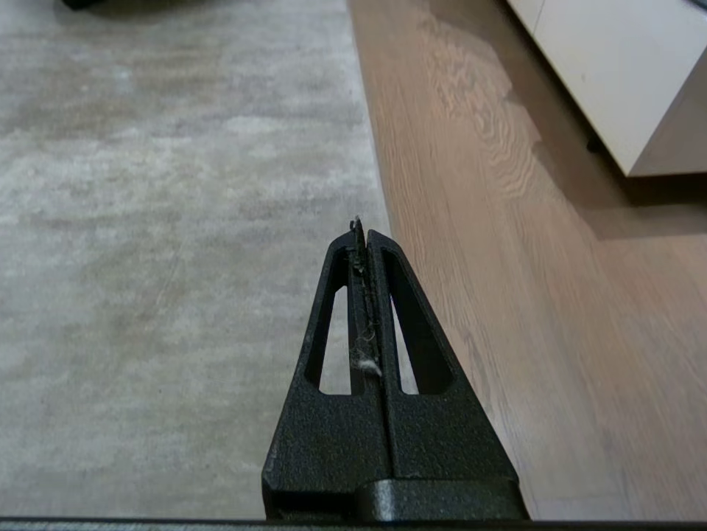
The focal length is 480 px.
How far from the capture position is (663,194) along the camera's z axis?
1.109m

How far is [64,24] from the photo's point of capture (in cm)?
158.5

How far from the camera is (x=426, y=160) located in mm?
1168

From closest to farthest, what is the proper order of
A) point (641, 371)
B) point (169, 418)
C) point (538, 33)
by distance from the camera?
point (169, 418), point (641, 371), point (538, 33)

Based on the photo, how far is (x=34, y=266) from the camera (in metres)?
0.935

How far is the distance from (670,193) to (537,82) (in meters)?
0.495

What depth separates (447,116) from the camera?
1284 millimetres

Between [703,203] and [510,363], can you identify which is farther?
[703,203]

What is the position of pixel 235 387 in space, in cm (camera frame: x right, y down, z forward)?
(-20.2, 20.8, 78.8)

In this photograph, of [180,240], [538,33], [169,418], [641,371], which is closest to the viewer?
[169,418]

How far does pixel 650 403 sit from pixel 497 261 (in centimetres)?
35.2

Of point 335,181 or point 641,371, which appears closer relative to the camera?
point 641,371

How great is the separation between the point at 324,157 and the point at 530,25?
0.730 m

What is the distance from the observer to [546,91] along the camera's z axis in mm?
1361

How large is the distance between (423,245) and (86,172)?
2.712 ft

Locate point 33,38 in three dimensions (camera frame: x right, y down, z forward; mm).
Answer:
(-1077, -764, 1527)

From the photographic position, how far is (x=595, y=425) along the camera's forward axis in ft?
2.530

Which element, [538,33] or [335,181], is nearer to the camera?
[335,181]

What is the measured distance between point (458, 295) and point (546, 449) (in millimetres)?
304

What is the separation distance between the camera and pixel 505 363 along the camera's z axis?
0.835m

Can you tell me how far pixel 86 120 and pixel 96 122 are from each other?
0.033 meters

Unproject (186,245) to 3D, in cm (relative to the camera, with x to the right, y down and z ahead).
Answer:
(-35.4, -4.2, 98.1)

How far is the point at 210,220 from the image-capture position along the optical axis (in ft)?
3.362
